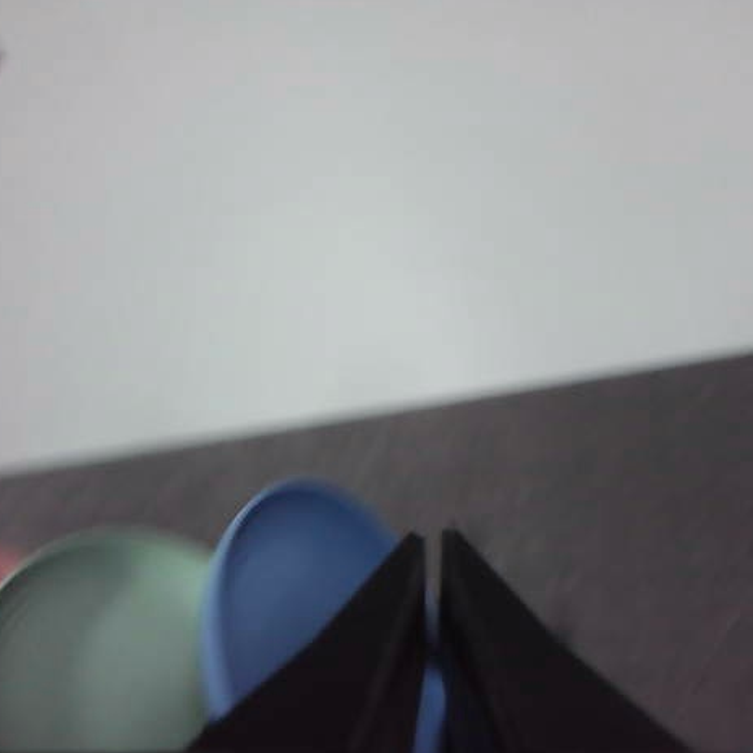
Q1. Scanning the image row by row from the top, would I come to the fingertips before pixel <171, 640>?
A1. yes

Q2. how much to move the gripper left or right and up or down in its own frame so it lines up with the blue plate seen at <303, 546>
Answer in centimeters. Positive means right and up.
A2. [-7.3, -16.9]

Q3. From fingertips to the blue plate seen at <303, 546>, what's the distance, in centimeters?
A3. 31.5

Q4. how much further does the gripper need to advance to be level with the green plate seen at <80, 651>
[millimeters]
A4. 253

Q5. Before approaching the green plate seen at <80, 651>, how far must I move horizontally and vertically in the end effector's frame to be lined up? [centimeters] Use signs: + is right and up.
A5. [-21.2, -24.3]

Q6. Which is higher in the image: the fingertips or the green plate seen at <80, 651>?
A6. the fingertips

